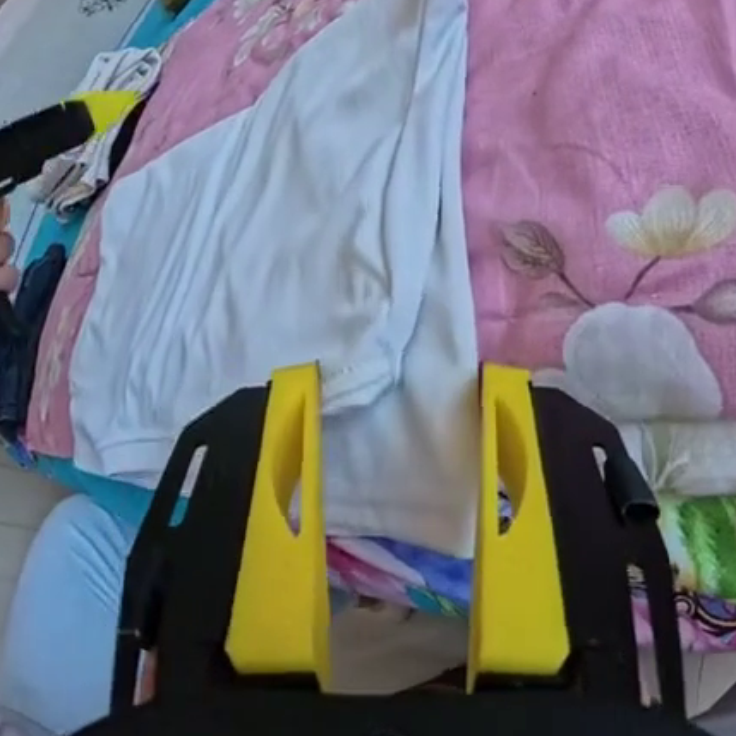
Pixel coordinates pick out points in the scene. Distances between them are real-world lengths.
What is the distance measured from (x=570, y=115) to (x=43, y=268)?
1.015 meters

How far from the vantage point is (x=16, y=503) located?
1.353 m

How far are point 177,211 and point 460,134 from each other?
343mm

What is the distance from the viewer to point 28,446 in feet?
2.617

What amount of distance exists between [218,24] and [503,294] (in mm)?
797

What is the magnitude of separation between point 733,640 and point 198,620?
22.5 centimetres

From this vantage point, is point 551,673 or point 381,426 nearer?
point 551,673

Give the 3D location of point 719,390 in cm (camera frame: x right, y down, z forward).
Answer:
(11.9, 0.8, 13.8)

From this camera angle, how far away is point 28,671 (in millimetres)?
363

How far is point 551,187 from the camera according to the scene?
7.34 inches

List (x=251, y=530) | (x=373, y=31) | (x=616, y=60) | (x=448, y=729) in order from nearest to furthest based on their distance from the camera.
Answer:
1. (x=448, y=729)
2. (x=251, y=530)
3. (x=616, y=60)
4. (x=373, y=31)

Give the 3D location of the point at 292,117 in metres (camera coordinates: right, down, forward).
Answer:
(-0.063, -0.203, 0.361)

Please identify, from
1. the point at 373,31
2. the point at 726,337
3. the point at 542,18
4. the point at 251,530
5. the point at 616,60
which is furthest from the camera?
the point at 373,31

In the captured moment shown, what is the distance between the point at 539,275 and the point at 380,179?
0.363ft

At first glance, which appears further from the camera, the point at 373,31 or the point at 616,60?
the point at 373,31

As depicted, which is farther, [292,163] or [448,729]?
[292,163]

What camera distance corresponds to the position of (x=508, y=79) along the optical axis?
8.75 inches

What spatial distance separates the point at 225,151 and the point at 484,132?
0.313m

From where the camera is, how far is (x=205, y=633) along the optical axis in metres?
0.062

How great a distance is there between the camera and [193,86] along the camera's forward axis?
2.110ft

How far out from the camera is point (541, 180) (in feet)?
0.627

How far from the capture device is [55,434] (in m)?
0.640

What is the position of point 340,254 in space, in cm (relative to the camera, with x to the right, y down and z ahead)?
(-1.5, -6.1, 25.6)
